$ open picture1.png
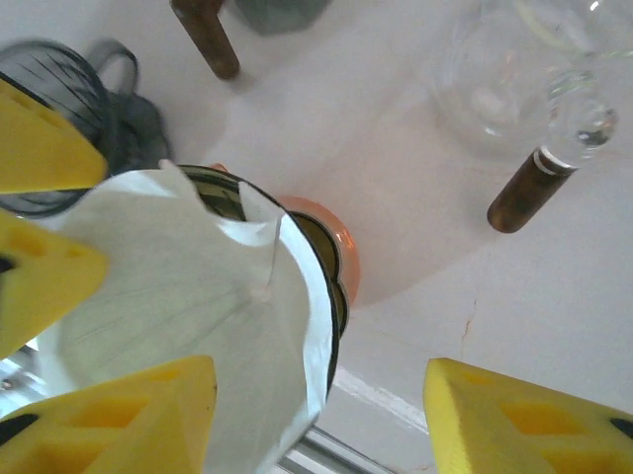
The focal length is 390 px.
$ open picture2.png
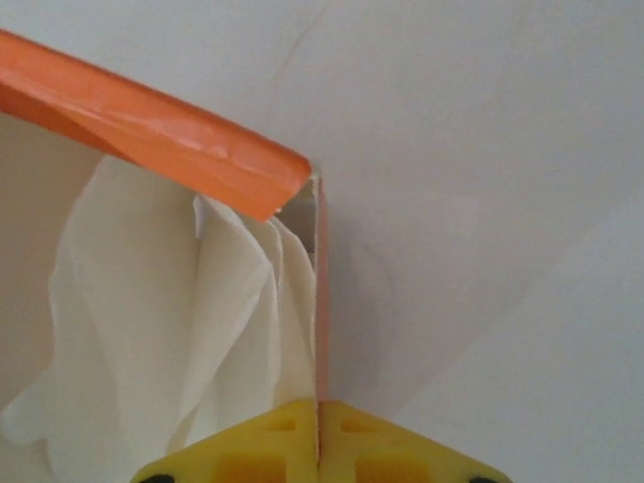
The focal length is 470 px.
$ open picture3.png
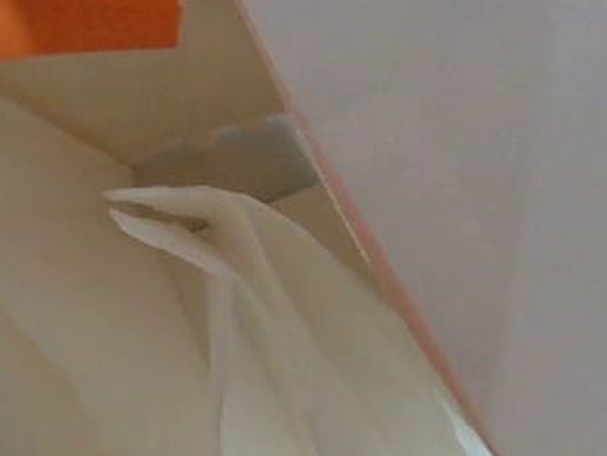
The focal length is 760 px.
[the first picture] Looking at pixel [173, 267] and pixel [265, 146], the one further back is pixel [265, 146].
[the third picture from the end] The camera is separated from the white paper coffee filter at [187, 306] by 6.4 inches.
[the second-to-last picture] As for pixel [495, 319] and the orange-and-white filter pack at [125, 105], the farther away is pixel [495, 319].
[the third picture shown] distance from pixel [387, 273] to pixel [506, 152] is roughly 1.8 inches
